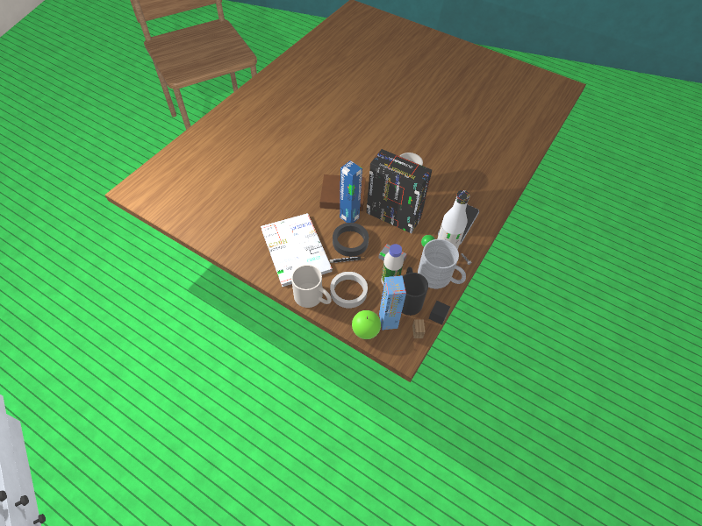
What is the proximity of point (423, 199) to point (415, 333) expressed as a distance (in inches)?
14.54

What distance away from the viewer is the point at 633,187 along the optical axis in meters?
2.553

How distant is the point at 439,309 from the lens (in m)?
1.201

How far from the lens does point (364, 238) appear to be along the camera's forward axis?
1.333 m

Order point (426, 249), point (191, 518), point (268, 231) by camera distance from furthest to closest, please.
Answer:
point (191, 518)
point (268, 231)
point (426, 249)

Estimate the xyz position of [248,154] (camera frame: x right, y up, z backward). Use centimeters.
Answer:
(-32.2, 34.1, -153.6)

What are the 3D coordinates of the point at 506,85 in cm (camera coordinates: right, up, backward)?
(56.6, 64.5, -177.1)

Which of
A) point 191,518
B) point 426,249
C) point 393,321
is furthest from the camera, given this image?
point 191,518

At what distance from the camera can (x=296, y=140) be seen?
157.8 cm

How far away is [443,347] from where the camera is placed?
201.2cm

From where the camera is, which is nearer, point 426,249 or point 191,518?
point 426,249

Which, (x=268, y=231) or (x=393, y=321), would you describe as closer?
(x=393, y=321)

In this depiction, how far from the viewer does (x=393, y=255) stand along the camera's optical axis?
45.98 inches

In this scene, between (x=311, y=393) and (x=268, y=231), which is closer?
(x=268, y=231)

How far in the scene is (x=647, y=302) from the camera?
2.162m

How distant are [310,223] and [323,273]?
16.5 cm

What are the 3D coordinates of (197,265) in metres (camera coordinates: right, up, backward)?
(-0.693, -0.010, -2.206)

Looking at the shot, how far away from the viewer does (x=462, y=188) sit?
1.482 m

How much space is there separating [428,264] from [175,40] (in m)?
1.921

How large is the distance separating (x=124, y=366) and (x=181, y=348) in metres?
0.223

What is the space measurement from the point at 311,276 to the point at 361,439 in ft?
2.754

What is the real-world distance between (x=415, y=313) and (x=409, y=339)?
73 millimetres

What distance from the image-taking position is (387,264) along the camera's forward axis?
3.923ft
